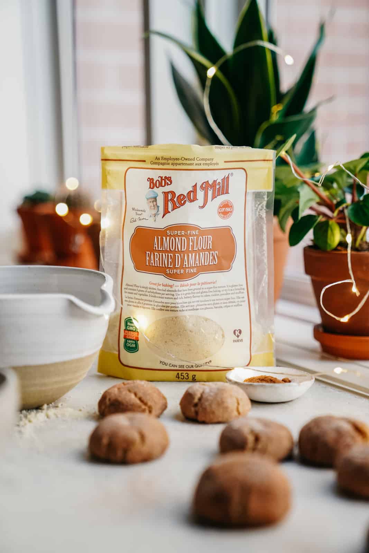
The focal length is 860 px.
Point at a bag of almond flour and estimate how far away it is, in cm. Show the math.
Pixel: (188, 260)
Endpoints: (186, 380), (188, 146)
Size in the image = sqrt((188 - 186)^2 + (380 - 146)^2) = 234 px
True size: about 20.8 cm
Distance from the camera = focal length * true size / size in the image = 860 * 20.8 / 234 = 76.4 cm
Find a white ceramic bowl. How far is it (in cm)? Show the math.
Pixel: (271, 389)
Endpoints: (227, 380), (311, 385)
Size in the image = sqrt((311 - 227)^2 + (385 - 380)^2) = 84 px
True size: about 6.9 cm
Distance from the camera = focal length * true size / size in the image = 860 * 6.9 / 84 = 70.6 cm
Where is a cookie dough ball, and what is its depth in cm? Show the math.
Pixel: (241, 491)
Endpoints: (194, 496), (289, 486)
Size in the image = sqrt((289 - 194)^2 + (496 - 486)^2) = 96 px
True size: about 5.9 cm
Distance from the camera = focal length * true size / size in the image = 860 * 5.9 / 96 = 52.9 cm
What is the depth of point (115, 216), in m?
0.780
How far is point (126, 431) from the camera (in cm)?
59.3
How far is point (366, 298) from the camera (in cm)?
78.4
